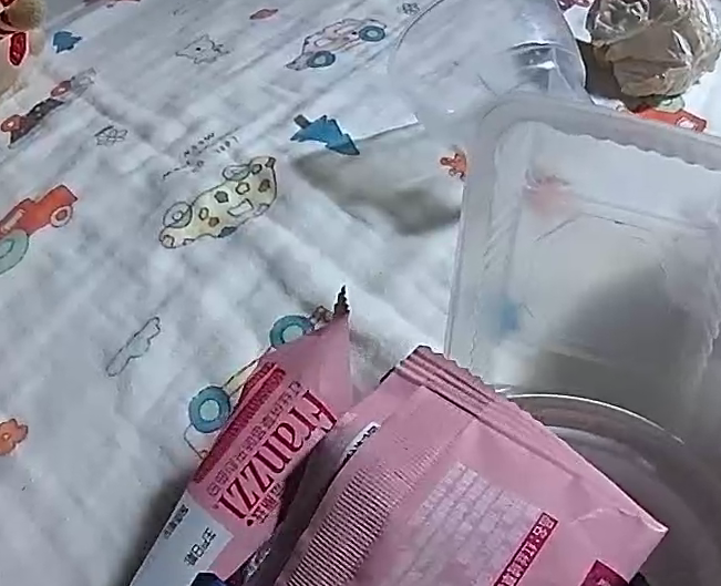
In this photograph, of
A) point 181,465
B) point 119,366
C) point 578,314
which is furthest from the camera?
point 119,366

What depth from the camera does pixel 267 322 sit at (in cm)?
19.2

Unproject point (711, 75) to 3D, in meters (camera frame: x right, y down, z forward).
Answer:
(0.154, -0.105, 0.270)

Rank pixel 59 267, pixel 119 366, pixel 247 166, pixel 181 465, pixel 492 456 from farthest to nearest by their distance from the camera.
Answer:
pixel 247 166
pixel 59 267
pixel 119 366
pixel 181 465
pixel 492 456

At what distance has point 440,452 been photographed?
0.11 metres

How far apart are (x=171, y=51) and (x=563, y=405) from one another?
0.853 ft

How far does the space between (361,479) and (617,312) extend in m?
0.06

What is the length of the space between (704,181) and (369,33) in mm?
222

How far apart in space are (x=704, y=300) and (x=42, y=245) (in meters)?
0.21

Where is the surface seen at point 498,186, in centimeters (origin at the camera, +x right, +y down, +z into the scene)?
(2.6, -2.0, 12.6)

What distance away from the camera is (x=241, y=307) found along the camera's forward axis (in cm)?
19.6

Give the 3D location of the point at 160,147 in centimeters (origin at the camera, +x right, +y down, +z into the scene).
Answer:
(-7.8, -5.8, 25.5)

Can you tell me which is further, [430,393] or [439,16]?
[439,16]

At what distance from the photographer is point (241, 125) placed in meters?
0.26

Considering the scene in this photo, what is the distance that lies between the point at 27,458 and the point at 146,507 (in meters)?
0.04

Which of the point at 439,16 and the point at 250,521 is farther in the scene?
the point at 439,16

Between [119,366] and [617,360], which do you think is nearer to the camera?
[617,360]

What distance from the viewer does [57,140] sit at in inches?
10.60

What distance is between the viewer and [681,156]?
0.357 feet

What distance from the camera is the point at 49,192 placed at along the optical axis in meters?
0.24

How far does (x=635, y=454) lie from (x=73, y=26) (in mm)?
363

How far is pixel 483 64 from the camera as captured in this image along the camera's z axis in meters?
0.20

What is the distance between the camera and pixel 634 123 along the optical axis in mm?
110
